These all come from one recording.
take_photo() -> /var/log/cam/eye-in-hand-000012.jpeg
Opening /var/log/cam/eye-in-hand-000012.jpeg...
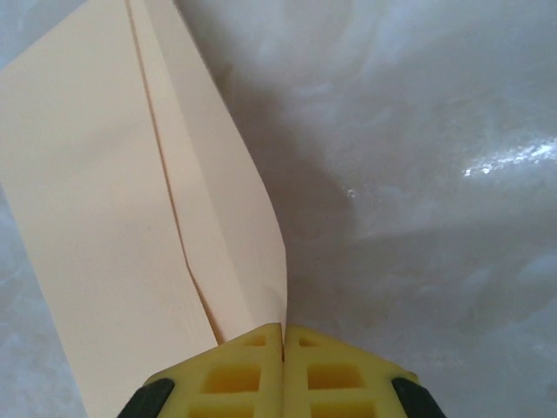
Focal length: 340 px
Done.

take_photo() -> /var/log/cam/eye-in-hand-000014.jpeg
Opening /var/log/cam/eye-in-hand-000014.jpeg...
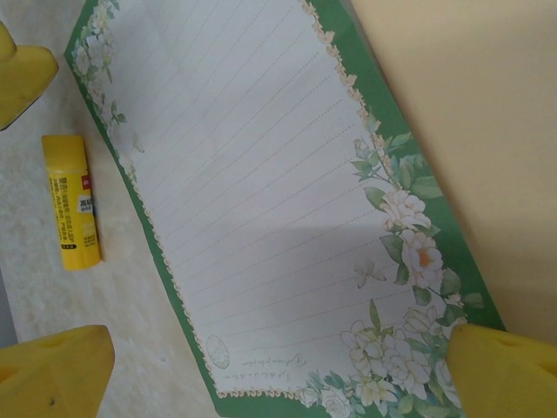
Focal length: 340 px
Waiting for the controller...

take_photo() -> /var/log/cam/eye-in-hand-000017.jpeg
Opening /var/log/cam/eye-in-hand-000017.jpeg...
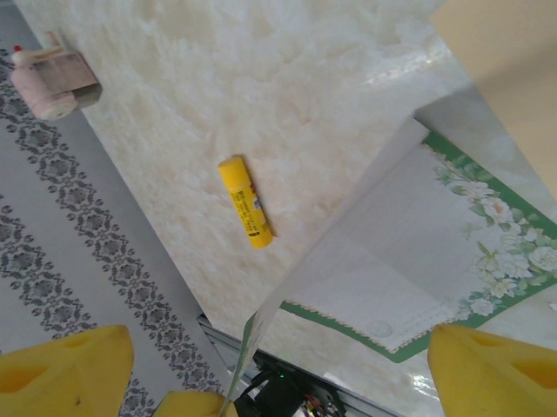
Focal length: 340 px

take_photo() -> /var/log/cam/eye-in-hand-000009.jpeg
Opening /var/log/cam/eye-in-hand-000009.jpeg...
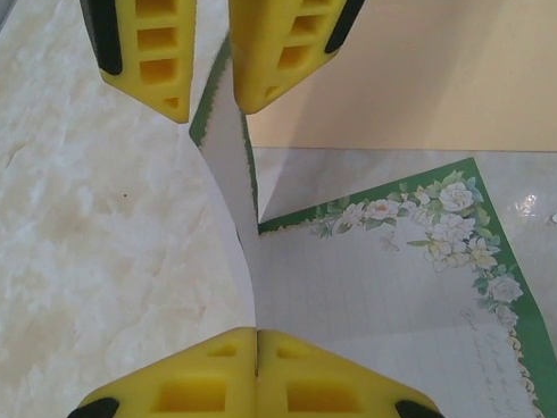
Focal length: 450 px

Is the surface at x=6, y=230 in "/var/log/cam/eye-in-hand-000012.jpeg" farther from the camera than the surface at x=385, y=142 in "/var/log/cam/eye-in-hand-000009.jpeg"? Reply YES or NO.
NO
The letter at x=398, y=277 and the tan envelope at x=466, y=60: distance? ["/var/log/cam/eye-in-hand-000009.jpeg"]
126 mm
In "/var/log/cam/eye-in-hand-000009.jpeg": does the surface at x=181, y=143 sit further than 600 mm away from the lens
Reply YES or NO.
NO
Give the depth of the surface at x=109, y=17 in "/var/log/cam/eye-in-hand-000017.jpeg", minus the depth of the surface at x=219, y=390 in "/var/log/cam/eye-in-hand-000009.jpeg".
299 mm
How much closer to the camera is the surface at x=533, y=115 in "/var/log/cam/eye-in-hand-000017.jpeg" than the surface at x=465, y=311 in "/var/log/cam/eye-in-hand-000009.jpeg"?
64 mm
